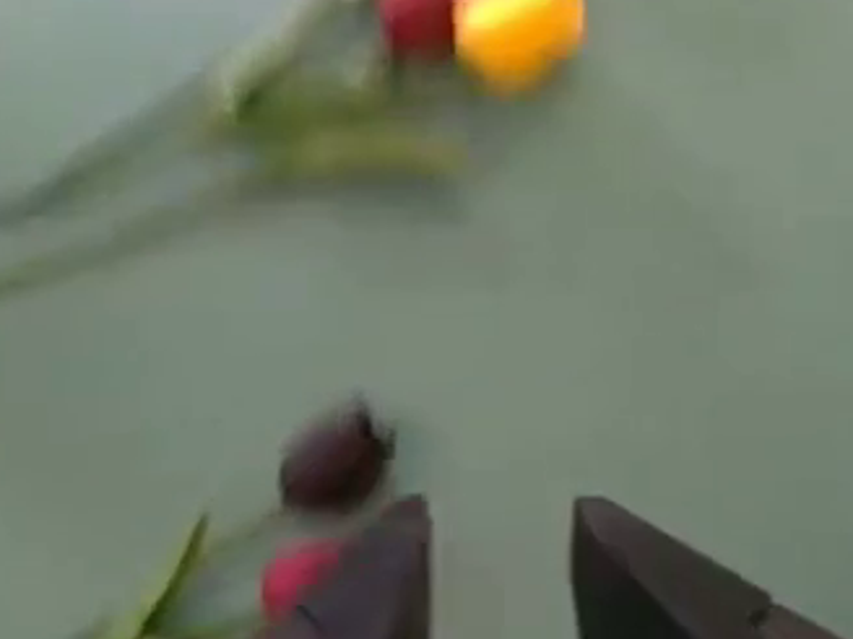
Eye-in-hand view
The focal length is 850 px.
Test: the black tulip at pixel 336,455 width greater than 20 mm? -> Yes.
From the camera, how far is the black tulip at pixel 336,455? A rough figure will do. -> Approximately 302 mm.
